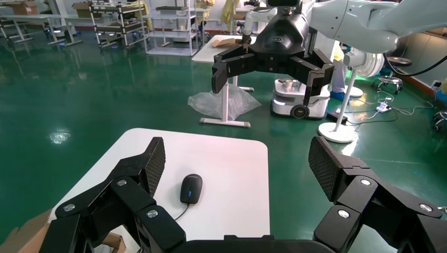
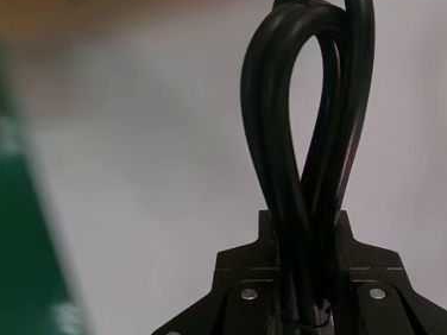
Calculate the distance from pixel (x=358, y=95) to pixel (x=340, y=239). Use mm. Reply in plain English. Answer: As the crow flies, pixel (x=358, y=95) to pixel (x=340, y=239) is 40 mm.
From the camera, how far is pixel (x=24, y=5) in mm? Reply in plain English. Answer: From where the picture was taken, pixel (x=24, y=5) is about 319 mm away.
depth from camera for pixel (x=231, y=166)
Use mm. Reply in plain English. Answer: Relative to the camera, pixel (x=231, y=166) sits at a depth of 281 mm.
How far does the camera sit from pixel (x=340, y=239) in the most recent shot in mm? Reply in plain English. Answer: The z-distance from the camera to pixel (x=340, y=239) in the most recent shot is 145 mm.
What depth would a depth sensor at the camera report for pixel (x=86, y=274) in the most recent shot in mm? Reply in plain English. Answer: The distance between the lens and pixel (x=86, y=274) in the most recent shot is 359 mm.
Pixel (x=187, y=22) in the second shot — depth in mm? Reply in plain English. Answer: The depth of pixel (x=187, y=22) in the second shot is 276 mm.
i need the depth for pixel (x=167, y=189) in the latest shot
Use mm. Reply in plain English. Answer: From the lens, pixel (x=167, y=189) in the latest shot is about 308 mm away.
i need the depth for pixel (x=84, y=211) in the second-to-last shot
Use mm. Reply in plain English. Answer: The camera's distance to pixel (x=84, y=211) in the second-to-last shot comes out to 91 mm.
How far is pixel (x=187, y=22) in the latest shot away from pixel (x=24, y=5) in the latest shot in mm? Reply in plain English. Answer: The distance separating pixel (x=187, y=22) in the latest shot and pixel (x=24, y=5) in the latest shot is roughly 106 mm.
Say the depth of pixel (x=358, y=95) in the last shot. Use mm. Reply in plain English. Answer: In camera coordinates, pixel (x=358, y=95) in the last shot has a depth of 138 mm.
